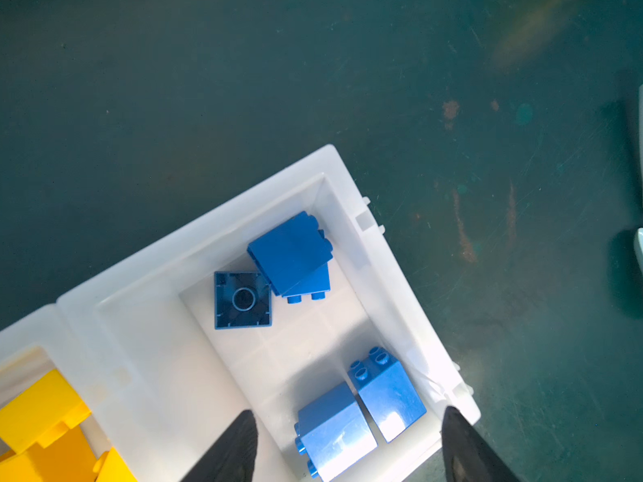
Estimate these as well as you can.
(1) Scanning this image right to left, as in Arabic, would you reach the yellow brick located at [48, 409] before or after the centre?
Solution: After.
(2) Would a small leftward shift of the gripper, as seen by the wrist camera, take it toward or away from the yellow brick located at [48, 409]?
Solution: Toward.
